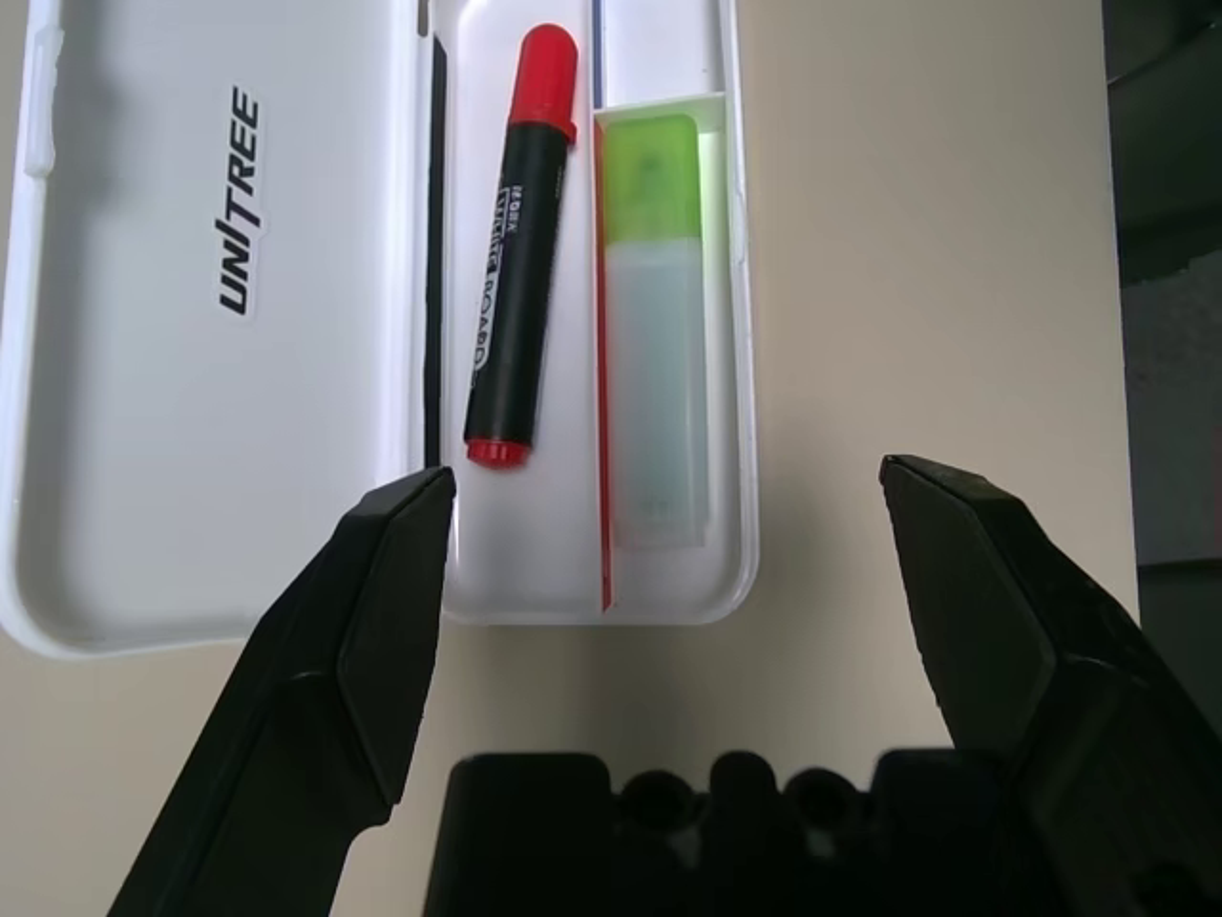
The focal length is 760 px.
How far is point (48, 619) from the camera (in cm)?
12.9
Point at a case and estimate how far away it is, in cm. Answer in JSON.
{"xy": [256, 182], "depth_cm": 16.8}
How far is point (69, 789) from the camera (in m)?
0.20
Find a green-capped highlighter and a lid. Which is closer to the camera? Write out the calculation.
Green-capped highlighter: at (652, 153), depth ≈ 19.4 cm
Lid: at (214, 342), depth ≈ 15.8 cm
Depths: 15.8 < 19.4
Closer to the camera: lid
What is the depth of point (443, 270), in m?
0.21
